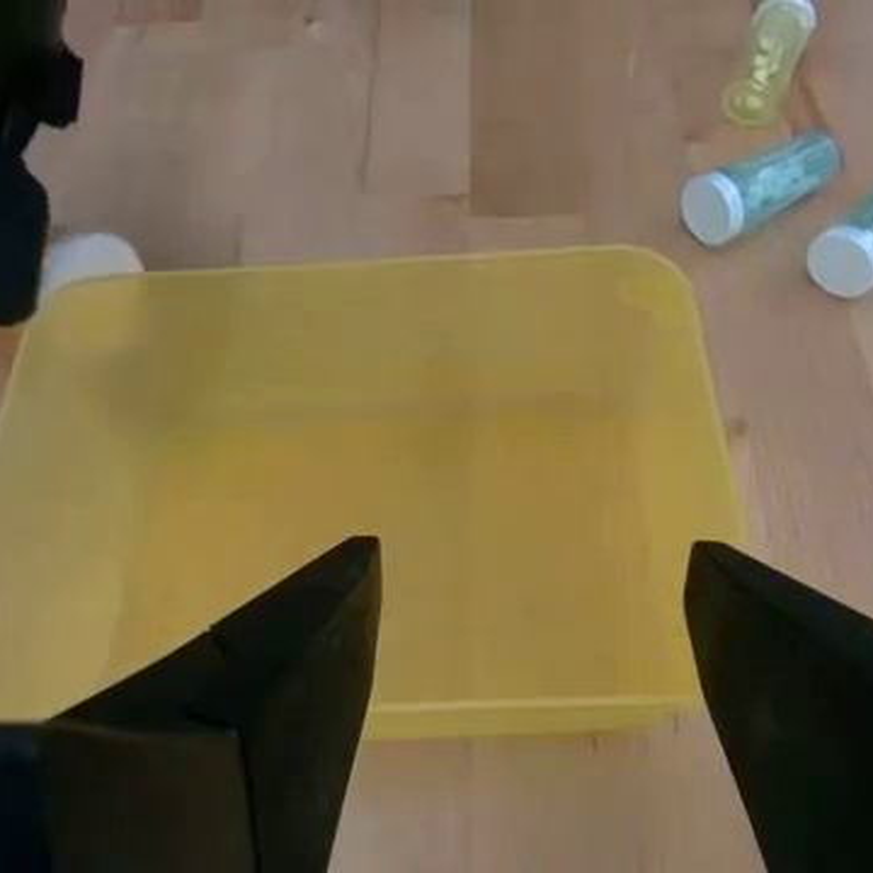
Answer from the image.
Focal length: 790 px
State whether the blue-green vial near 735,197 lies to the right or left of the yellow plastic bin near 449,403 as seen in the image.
Right.

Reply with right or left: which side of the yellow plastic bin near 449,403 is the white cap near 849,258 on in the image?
Right.

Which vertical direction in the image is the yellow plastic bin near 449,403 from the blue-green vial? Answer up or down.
Down.

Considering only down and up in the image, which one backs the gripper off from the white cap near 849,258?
Down.

